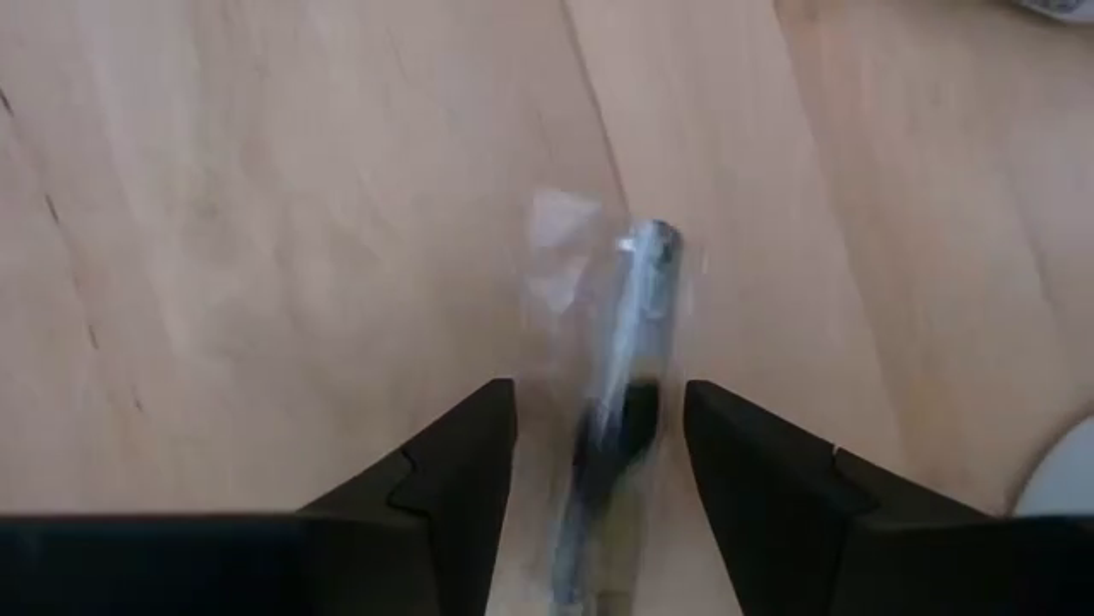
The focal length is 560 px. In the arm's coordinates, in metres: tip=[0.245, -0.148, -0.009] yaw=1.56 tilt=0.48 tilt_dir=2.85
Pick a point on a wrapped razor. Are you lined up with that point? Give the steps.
Wrapped razor: at (624, 370)
Where the gripper would land: (602, 409)
Error right in the image ≈ 0.004 m
Error up in the image ≈ 0.008 m
Image right, in the arm's axes = (cos(yaw), sin(yaw)) = (cos(1.56), sin(1.56)) = (0.011, 1.000)
Image up, in the arm's axes = (-sin(yaw), cos(yaw)) = (-1.000, 0.011)
Move = error right * image right + error up * image up = 0.004 * (0.011, 1.000) + 0.008 * (-1.000, 0.011) = (-0.008, 0.004) m
Target = tip + move = (0.245, -0.148) + (-0.008, 0.004) = (0.237, -0.144) m
Length of the move = sqrt((-0.008)^2 + 0.004^2) = 0.009 m
Lined up (within 0.02 m)? 0.009 < 0.02, so yes
